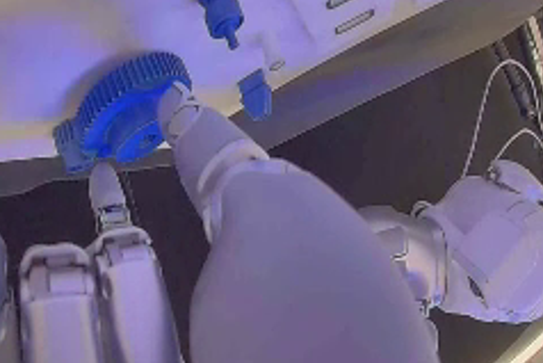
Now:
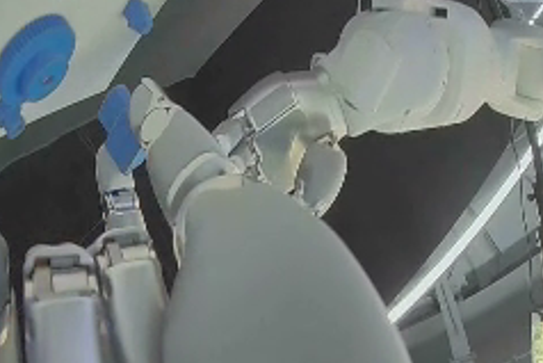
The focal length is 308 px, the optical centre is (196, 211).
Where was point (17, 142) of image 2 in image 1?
[69, 171]
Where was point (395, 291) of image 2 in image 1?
out of view
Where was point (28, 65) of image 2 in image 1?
[124, 103]
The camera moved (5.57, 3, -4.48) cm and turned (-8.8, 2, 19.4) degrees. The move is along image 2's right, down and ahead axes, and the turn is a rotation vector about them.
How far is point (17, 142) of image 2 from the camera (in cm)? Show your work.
Same point in image 1: (69, 171)
Lens distortion: too large to triangulate
Depth ≈ 28.2 cm
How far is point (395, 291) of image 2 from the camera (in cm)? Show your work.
Same point in image 1: out of view, so can't triangulate
Depth ≈ 112.2 cm
